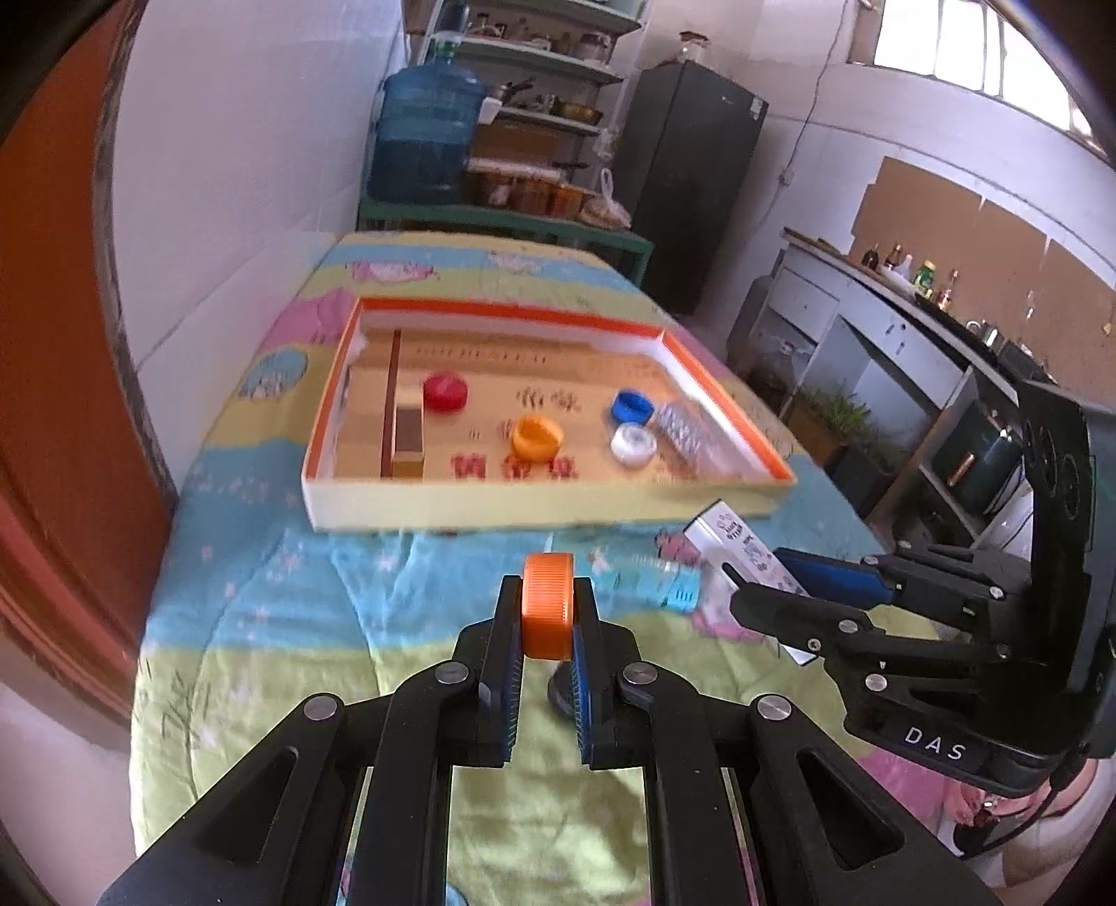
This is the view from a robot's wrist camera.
Does a 3.1 cm opening suffice to grasp the orange bottle cap across its width? Answer yes or no. yes
Quick one: depth of the orange bottle cap? Answer in cm. Roughly is fine. roughly 10 cm
Need the farther of the patterned bedsheet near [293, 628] and the light blue packet from the camera. the light blue packet
What distance is the shallow orange-rimmed box from the camera at? Answer in cm. Roughly is fine. roughly 20 cm
